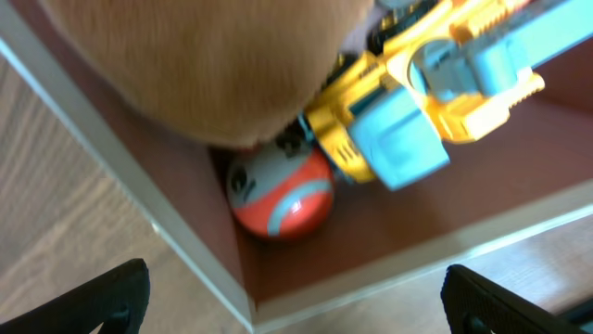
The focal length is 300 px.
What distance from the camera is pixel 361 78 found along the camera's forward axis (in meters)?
0.130

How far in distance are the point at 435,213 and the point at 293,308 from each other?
79 mm

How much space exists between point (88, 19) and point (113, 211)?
0.160 metres

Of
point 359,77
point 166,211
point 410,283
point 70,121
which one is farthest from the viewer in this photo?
point 410,283

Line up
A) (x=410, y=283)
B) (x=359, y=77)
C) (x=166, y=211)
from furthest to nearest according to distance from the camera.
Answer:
(x=410, y=283)
(x=359, y=77)
(x=166, y=211)

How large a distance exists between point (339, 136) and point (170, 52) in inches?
3.13

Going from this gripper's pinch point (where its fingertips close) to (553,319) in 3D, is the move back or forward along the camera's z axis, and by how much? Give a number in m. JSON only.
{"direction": "back", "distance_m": 0.034}

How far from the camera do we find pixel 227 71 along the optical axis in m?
0.094

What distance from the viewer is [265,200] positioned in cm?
14.5

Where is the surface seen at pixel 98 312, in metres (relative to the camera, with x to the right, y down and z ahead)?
(-0.048, 0.035, 0.072)

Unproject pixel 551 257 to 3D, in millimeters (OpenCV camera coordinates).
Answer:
(211, 74, 248)

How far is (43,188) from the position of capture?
19.9cm

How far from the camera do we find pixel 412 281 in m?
0.254

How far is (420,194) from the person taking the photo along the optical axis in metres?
0.156

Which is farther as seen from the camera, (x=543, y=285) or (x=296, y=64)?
(x=543, y=285)

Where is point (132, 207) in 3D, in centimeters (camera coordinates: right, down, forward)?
(-11.5, 2.7, 20.8)

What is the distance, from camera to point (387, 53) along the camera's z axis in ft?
0.431

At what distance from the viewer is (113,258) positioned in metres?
0.228

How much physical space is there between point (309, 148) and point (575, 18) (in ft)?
0.352

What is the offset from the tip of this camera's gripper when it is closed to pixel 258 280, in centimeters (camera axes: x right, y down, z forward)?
(-1.9, 2.3, 5.6)

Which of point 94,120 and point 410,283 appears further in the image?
point 410,283

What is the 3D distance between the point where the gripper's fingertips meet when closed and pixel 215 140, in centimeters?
5.4

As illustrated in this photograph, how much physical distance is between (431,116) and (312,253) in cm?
8.5

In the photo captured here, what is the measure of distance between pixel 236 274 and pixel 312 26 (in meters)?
0.106

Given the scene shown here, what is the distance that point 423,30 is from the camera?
127mm

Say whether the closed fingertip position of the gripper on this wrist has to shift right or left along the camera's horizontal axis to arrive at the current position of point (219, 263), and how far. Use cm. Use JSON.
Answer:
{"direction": "left", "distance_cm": 3.2}

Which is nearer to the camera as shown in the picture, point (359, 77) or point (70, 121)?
point (70, 121)
